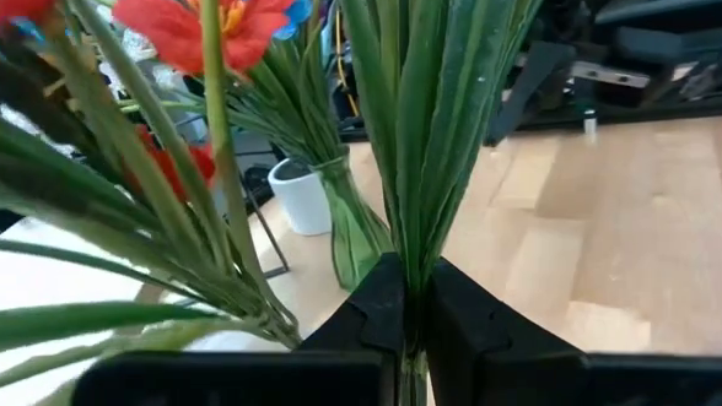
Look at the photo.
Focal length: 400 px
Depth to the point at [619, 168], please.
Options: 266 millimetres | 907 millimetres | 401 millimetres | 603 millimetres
401 millimetres
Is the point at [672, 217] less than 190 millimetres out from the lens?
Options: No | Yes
No
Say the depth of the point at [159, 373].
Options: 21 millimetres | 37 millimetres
37 millimetres
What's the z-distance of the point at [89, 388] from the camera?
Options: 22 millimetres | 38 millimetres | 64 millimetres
38 millimetres
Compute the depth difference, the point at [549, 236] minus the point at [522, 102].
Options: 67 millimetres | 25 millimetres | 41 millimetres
67 millimetres
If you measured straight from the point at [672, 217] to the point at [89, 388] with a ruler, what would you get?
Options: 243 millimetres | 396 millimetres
396 millimetres
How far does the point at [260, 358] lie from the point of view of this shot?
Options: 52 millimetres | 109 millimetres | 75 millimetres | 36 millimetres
36 millimetres
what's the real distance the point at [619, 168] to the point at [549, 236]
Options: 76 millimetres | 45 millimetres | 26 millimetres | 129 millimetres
129 millimetres
